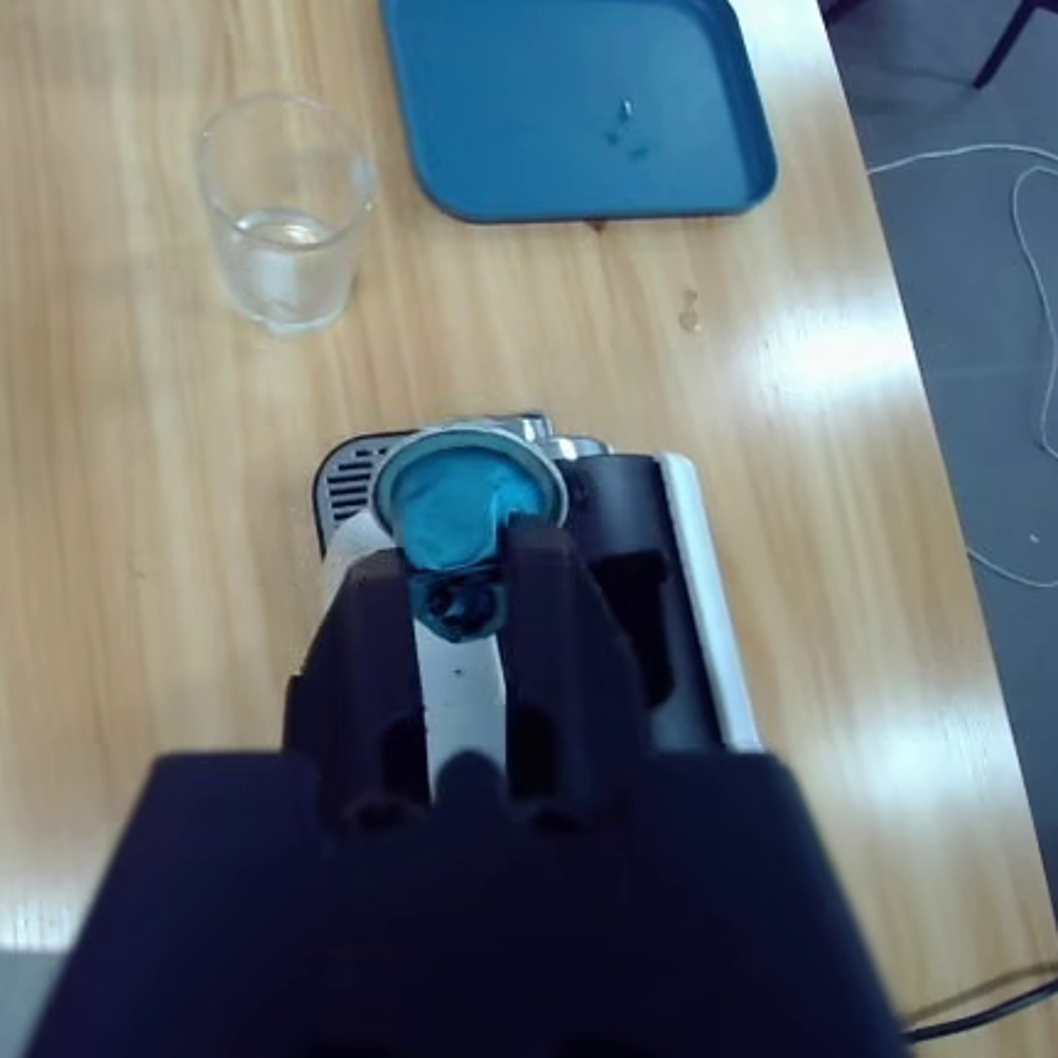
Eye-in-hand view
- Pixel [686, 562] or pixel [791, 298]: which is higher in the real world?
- Pixel [686, 562]
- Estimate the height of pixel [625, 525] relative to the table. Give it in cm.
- 22 cm
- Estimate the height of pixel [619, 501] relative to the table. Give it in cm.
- 22 cm
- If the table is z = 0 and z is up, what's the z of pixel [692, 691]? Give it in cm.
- 21 cm
